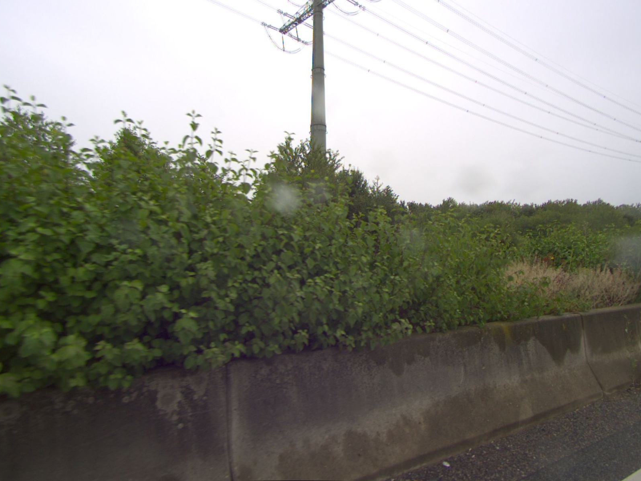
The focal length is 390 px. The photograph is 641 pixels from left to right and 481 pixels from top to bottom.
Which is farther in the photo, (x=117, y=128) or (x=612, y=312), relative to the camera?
(x=612, y=312)

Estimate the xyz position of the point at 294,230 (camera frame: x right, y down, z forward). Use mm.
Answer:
(-183, -65, 2751)

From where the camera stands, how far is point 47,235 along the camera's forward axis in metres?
1.80

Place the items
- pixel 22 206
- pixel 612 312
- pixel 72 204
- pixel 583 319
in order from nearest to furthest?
pixel 22 206 < pixel 72 204 < pixel 583 319 < pixel 612 312

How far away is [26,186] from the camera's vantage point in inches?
79.6

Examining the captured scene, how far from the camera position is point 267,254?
8.48 ft

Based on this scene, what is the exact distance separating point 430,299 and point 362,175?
119 ft

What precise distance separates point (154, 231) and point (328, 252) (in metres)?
1.18

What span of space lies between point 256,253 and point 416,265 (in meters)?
1.26

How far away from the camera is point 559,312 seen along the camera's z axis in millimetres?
4254

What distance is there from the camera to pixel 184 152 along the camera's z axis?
7.66 feet

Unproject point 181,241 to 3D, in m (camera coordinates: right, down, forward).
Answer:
(-0.84, 0.01, 2.34)

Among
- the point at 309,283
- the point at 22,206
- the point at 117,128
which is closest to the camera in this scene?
the point at 22,206

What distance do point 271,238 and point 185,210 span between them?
57 centimetres

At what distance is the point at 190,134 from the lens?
2.33 m

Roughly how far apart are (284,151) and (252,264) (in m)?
0.71

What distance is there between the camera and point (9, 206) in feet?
6.32

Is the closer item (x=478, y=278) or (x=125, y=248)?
(x=125, y=248)

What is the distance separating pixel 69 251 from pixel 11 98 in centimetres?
84

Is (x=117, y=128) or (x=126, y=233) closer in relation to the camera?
(x=126, y=233)

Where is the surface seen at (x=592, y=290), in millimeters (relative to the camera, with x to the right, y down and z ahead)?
(3535, 631, 5342)

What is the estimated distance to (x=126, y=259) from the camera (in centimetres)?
187

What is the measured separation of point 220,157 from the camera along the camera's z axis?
2.59m
